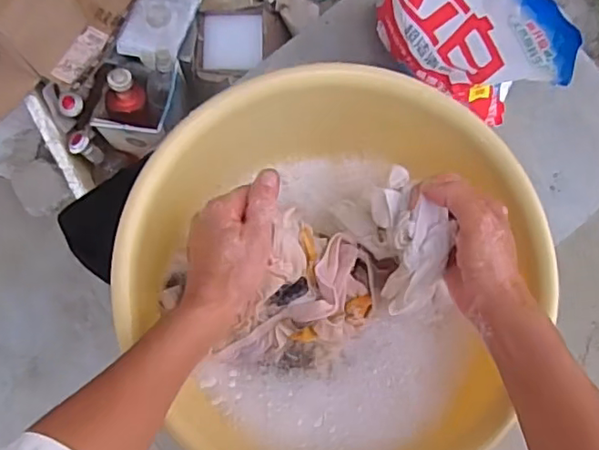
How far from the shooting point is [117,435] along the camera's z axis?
380mm

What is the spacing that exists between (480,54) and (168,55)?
62.0cm

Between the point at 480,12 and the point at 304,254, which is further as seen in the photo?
the point at 480,12

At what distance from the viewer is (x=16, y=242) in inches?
58.91

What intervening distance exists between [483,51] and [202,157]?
21.67 inches

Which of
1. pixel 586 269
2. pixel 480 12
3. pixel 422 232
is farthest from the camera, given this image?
pixel 586 269

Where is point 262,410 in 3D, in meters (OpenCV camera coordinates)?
(-0.034, 0.175, 0.522)

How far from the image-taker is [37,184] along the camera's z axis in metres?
1.473

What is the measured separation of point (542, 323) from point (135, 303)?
33.0 cm

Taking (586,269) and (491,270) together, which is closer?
(491,270)

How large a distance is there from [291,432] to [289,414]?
0.057 ft

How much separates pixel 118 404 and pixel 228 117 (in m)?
0.288

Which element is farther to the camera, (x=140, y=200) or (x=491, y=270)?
(x=140, y=200)

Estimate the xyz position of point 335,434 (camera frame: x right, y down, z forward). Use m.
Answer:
(0.034, 0.201, 0.523)

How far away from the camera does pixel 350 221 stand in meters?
0.559

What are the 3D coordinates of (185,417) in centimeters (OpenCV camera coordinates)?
(-10.2, 17.3, 49.7)

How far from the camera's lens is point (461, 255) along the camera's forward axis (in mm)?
447

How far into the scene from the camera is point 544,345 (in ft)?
1.340

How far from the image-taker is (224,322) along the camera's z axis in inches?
17.95

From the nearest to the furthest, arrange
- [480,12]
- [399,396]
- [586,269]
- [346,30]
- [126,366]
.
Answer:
[126,366] → [399,396] → [480,12] → [346,30] → [586,269]

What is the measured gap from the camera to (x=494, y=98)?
1.092 meters

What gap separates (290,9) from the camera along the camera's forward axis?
1.319 m

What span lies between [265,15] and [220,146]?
744 millimetres
